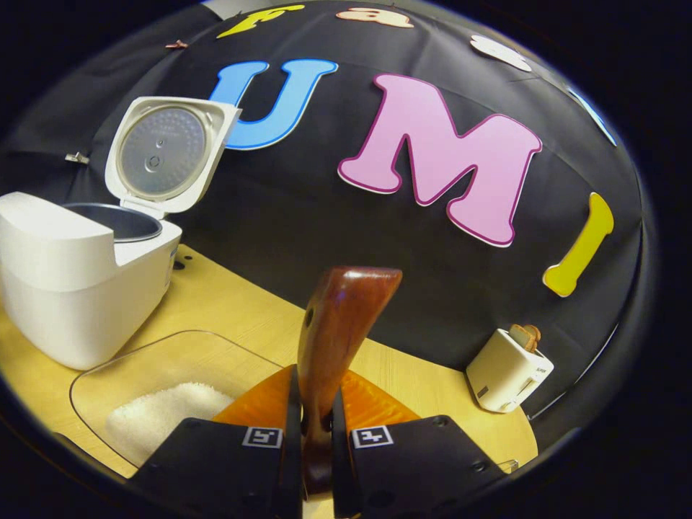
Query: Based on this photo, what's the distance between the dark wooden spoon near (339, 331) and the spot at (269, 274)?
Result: 48.8 cm
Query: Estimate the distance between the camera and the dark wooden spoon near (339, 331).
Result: 7.8 cm
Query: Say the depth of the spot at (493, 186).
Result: 35.1 cm
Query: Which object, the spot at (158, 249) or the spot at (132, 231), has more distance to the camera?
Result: The spot at (132, 231)
